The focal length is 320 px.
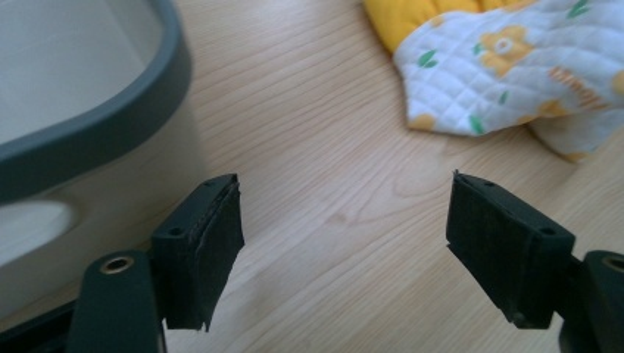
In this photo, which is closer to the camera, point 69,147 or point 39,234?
point 69,147

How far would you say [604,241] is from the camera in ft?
0.557

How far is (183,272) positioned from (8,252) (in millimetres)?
67

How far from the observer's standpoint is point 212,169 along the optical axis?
17.2cm

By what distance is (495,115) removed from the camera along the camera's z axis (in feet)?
0.580

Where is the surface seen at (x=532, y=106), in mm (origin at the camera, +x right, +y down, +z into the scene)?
(113, -36, 163)

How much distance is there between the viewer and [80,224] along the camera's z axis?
0.331ft

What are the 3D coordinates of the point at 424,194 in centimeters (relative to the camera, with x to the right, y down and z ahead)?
(6.1, 1.0, 17.5)

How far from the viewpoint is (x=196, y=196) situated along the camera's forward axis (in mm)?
85

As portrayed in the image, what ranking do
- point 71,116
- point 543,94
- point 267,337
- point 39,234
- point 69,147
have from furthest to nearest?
1. point 71,116
2. point 543,94
3. point 267,337
4. point 39,234
5. point 69,147

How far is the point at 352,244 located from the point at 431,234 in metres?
0.042

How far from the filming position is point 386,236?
0.162 m

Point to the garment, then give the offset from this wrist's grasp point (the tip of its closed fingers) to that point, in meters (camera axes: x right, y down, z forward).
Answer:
(507, 66), offset (0.101, -0.070, 0.067)

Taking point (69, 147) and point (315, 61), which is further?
point (315, 61)

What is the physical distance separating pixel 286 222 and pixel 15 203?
105 millimetres

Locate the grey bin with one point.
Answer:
(80, 111)

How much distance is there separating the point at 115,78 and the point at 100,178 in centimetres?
13.5

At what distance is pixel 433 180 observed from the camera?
18.0 centimetres

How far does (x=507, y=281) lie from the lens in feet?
0.247
